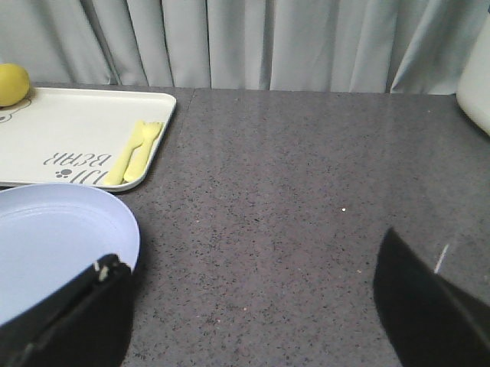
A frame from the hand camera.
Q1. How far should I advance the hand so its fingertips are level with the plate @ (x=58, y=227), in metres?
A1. Approximately 0.268 m.

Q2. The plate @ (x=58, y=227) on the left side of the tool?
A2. Yes

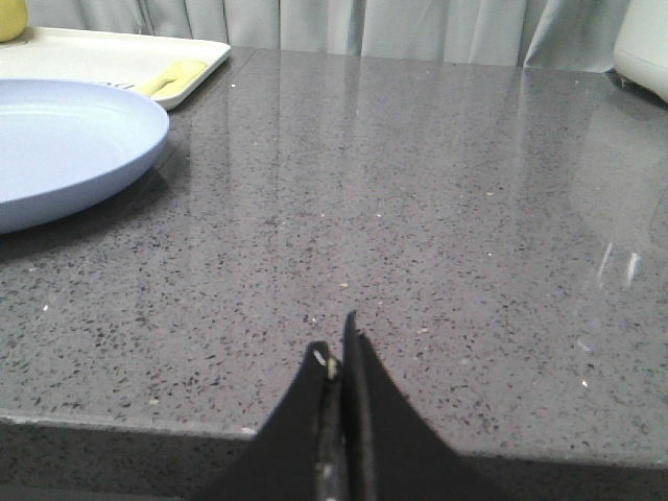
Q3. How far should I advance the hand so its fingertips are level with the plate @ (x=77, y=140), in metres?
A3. Approximately 0.276 m.

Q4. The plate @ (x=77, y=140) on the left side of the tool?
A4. Yes

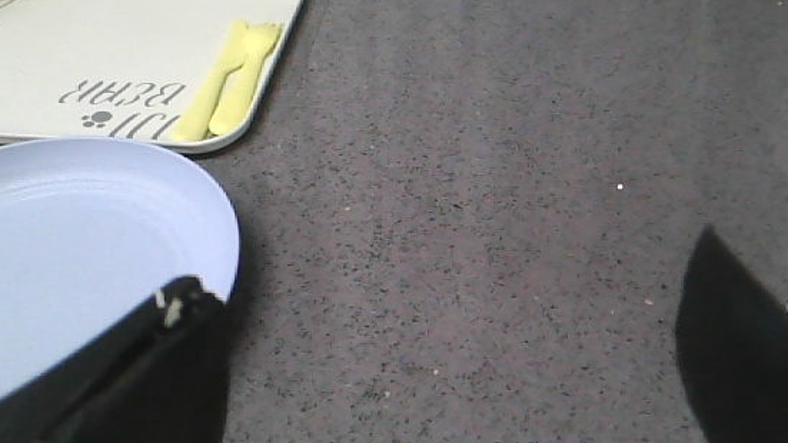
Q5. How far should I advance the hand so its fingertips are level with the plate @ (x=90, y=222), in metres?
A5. Approximately 0.268 m.

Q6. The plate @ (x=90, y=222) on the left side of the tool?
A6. Yes

